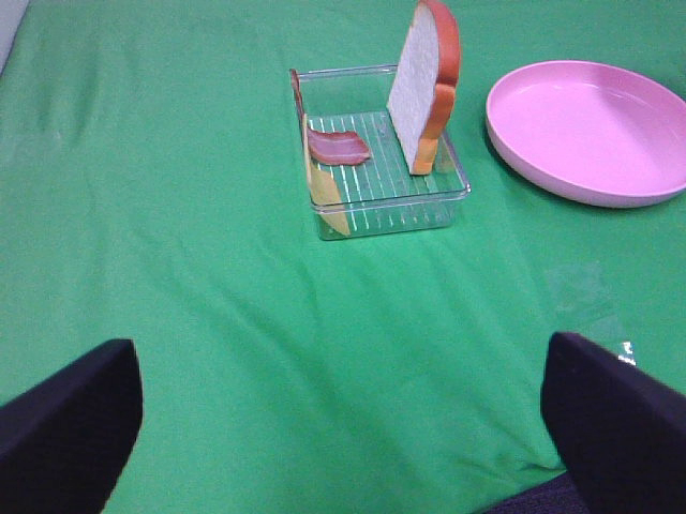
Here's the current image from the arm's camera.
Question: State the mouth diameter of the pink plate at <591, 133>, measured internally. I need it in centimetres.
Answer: 20 centimeters.

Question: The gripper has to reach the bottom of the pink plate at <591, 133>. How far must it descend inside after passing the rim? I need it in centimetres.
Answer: 3 centimeters.

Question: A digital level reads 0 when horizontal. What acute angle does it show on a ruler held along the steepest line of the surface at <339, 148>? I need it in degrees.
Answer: 3°.

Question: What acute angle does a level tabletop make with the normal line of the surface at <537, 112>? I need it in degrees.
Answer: 86°.

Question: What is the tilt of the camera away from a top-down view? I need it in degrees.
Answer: 37°.

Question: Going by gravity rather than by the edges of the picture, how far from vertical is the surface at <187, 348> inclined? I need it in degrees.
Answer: 90°.

